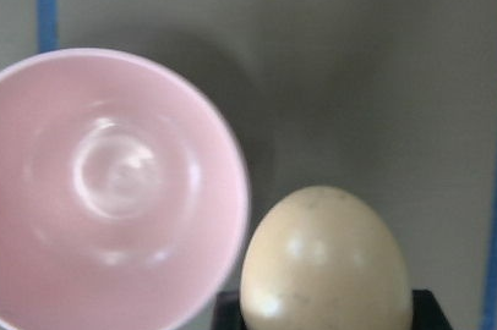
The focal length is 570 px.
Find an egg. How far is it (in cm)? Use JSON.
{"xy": [326, 291], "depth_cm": 13.0}
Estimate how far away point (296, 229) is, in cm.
13.7
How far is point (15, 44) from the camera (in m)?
0.28
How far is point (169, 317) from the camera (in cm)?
26.4
